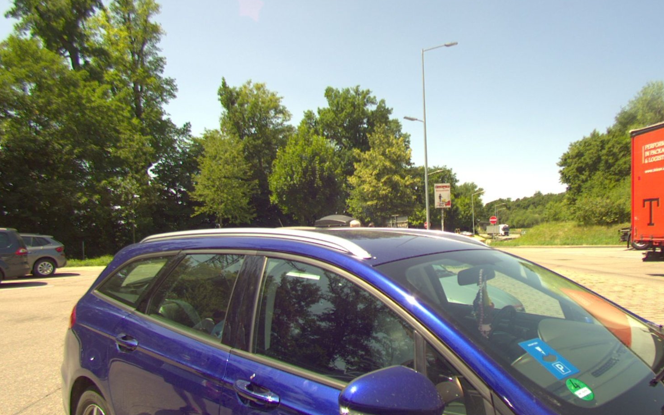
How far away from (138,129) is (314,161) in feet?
42.0

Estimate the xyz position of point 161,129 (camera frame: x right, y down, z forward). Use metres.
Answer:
(-13.78, -6.15, 37.92)

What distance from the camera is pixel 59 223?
29.0 metres

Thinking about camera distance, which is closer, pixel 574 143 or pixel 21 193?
pixel 21 193

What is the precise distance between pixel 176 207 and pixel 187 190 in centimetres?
226

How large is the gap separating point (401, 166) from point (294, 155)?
13.1 meters

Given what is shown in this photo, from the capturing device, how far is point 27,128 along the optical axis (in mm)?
29049

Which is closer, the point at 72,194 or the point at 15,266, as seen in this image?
the point at 15,266

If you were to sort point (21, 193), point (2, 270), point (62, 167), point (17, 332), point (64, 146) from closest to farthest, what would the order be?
point (17, 332), point (2, 270), point (21, 193), point (64, 146), point (62, 167)

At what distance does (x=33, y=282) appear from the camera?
15.6m

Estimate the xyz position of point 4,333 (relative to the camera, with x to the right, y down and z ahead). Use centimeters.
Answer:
(-499, 188, 712)

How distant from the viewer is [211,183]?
1310 inches

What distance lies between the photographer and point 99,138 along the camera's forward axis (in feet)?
97.3

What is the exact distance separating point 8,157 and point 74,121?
659 cm

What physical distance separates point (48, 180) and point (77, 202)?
6071 mm

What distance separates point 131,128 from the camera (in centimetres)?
3248

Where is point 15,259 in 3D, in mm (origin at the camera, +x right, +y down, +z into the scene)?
(-9209, 1494, 13649)

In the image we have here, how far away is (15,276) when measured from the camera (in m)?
13.7

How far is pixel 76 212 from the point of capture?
1208 inches

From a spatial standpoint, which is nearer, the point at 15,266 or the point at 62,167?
the point at 15,266

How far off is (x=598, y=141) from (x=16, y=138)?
48.9 meters

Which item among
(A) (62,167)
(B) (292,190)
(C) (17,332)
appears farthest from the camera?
(B) (292,190)

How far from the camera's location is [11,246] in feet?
44.5
